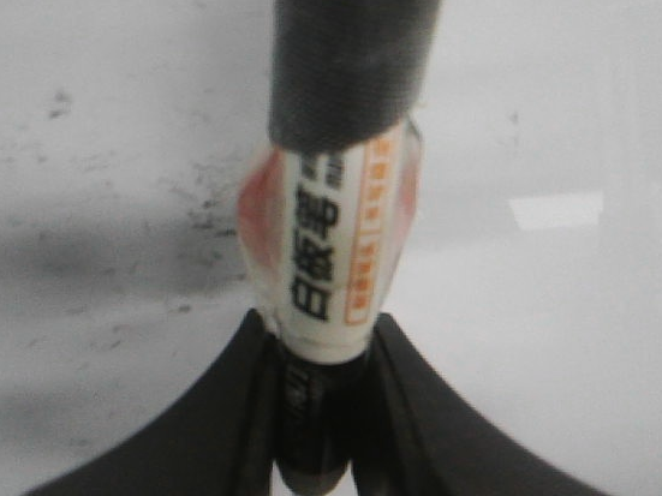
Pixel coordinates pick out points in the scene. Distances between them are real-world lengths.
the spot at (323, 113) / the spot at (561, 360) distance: 6.0 inches
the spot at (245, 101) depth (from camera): 5.1 inches
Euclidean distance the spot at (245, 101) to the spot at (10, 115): 2.0 inches
